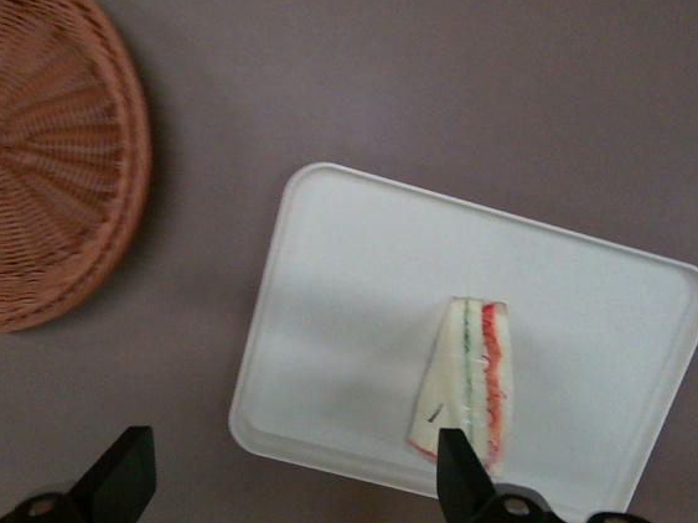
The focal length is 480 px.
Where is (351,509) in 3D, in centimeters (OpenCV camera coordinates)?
(0.2, 23.4, 44.3)

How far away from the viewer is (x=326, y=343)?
41.9 centimetres

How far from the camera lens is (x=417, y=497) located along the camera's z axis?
1.454 ft

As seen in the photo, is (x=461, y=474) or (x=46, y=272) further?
(x=46, y=272)

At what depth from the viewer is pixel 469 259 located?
41.1cm

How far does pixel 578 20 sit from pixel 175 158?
0.34m

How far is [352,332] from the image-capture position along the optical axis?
418 mm

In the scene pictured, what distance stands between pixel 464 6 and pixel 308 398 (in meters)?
0.35

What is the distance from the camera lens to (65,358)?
16.36 inches

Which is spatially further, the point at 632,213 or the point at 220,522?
the point at 220,522

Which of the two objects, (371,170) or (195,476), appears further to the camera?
(195,476)

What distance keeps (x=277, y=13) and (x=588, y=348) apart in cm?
38.3

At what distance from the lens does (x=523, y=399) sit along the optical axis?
43.0 centimetres

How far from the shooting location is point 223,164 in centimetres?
39.6

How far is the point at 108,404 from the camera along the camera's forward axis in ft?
1.39

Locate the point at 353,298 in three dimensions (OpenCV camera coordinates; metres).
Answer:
(0.004, 0.032, 0.414)

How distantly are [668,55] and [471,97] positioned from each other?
15.8 centimetres
